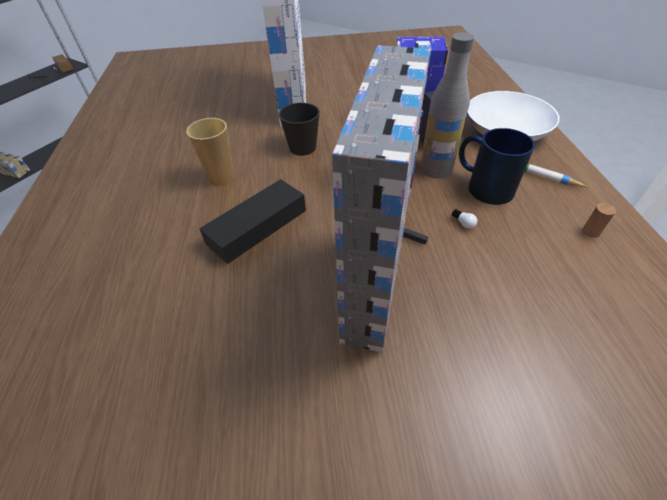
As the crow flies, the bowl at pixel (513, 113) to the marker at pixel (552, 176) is 215 millimeters.
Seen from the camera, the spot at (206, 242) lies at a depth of 607 millimeters.
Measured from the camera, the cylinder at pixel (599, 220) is 577 millimeters away.
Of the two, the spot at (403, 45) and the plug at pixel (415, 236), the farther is the spot at (403, 45).
